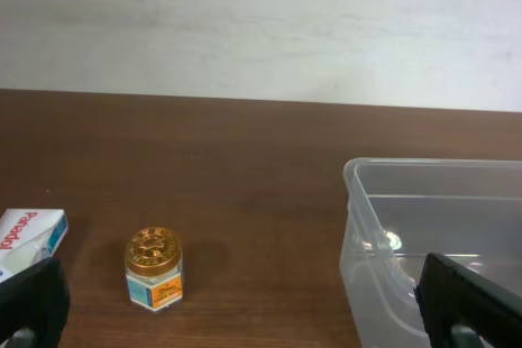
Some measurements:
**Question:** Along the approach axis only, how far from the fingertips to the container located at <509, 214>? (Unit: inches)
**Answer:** 7.1

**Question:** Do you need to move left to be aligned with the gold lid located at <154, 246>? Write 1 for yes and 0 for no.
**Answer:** 1

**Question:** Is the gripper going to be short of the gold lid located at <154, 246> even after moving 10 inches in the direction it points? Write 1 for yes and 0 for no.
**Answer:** 0

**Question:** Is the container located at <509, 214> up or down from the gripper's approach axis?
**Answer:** down

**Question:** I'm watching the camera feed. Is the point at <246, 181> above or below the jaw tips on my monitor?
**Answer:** above

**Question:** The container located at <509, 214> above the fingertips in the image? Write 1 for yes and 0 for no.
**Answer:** 1

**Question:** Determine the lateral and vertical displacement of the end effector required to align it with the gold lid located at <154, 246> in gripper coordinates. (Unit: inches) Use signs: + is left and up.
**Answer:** (2.6, -4.2)

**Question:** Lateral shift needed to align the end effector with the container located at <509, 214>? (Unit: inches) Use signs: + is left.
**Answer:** -8.8

